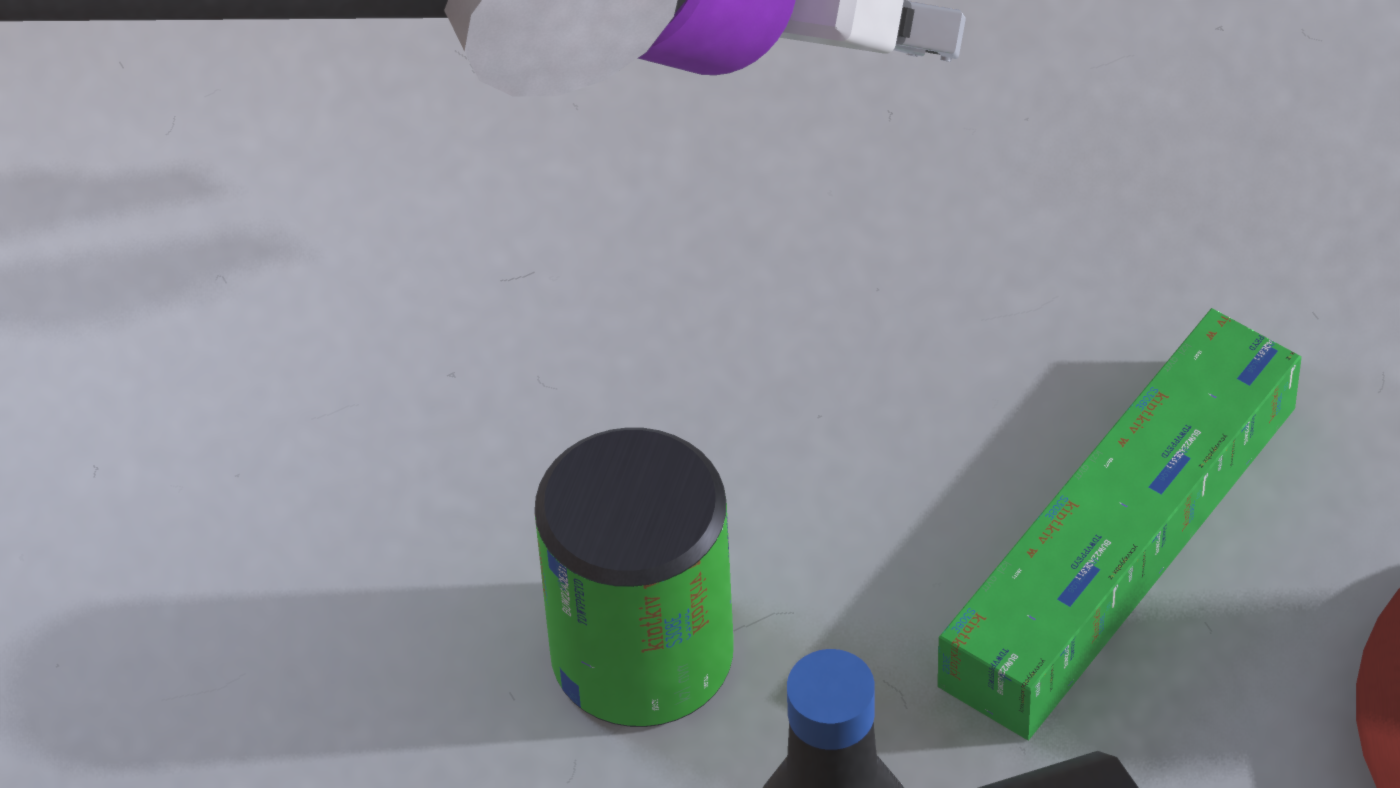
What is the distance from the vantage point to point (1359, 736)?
1.750 metres

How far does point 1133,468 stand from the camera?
1.812 metres

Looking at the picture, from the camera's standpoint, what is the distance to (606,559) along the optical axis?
67.23 inches

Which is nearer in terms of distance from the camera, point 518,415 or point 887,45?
point 887,45

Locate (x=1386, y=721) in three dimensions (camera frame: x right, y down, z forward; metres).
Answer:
(0.269, 0.129, 1.760)

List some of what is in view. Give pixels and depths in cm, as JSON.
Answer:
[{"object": "box", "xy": [1117, 524], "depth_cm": 179.6}]

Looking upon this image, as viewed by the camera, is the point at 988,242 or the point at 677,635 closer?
the point at 677,635

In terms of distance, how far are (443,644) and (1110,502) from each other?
0.904 feet

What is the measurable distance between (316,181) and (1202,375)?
403mm

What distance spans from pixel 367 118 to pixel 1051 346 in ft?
1.064

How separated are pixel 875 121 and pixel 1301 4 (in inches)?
7.94

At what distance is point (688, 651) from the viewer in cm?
175.4

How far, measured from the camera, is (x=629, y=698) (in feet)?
5.808

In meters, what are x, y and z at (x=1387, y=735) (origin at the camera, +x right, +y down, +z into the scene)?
(0.269, 0.134, 1.756)

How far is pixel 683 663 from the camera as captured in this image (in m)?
1.758

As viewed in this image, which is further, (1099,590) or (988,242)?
(988,242)

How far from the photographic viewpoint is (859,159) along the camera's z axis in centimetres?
196.0

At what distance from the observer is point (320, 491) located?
1.865m
